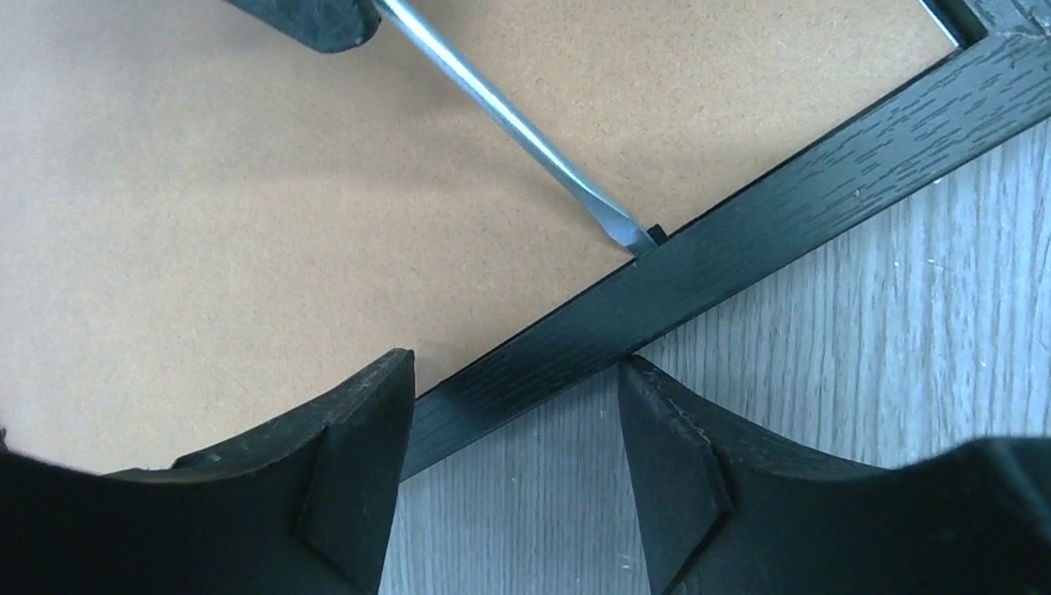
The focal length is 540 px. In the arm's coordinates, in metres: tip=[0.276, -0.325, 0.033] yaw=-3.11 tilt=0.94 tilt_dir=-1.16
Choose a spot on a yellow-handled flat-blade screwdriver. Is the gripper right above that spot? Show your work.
Yellow-handled flat-blade screwdriver: at (521, 138)
Spot straight below the gripper: (516, 365)
Gap right in the picture ≈ 0.009 m
Gap up in the picture ≈ 0.059 m
Picture right, in the arm's axes = (cos(yaw), sin(yaw)) = (cos(-3.11), sin(-3.11)) = (-1.000, -0.032)
Picture up, in the arm's axes = (-sin(yaw), cos(yaw)) = (0.032, -1.000)
Move = gap right × picture right + gap up × picture up = 0.009 × (-1.000, -0.032) + 0.059 × (0.032, -1.000) = (-0.007, -0.059) m
Target = tip + move = (0.276, -0.325) + (-0.007, -0.059) = (0.269, -0.384) m
Length of the move = √((-0.007)² + (-0.059)²) = 0.059 m
Lined up (within 0.02 m)? 0.059 ≥ 0.02, so no
